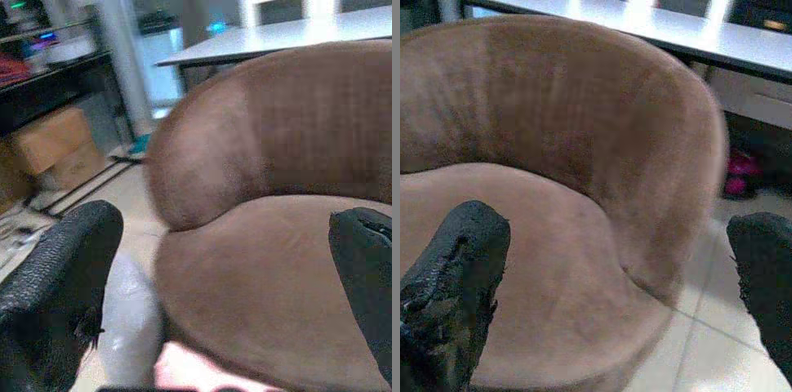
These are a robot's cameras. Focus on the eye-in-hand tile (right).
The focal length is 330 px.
Going straight from the spot at (607, 107) to the sofa seat at (536, 245) covers 13.2 inches.
The spot at (714, 166) sits 20.9 inches from the camera.
Along the camera's viewing axis, the sofa seat at (536, 245) is 25.0 inches out.
Ranking the spot at (721, 351) and the spot at (620, 83) by depth, the farther comes out as the spot at (721, 351).
The straight-line distance between the spot at (676, 44) and the spot at (721, 351) is 33.1 inches.
The spot at (676, 44) lies at roughly 30.9 inches from the camera.
